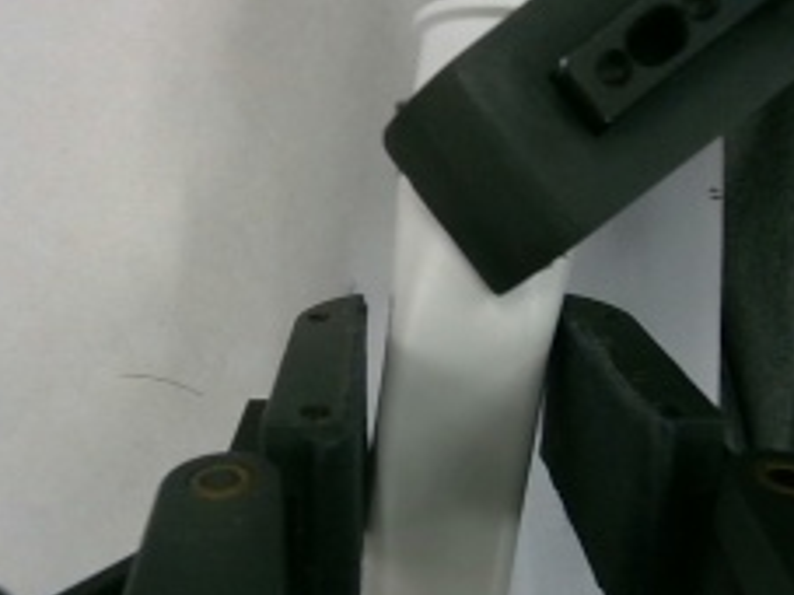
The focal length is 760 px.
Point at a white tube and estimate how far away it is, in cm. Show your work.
Location: (470, 334)
Endpoints: (379, 451), (524, 471)
Size in pixels = sqrt((524 - 379)**2 + (471 - 451)**2) = 146 px
Physical size ~ 1.7 cm
Depth = focal length * physical size / size in pixels = 760 * 1.7 / 146 = 8.8 cm
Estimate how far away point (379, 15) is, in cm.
15.4
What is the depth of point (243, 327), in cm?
14.3
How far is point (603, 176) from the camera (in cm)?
7.8
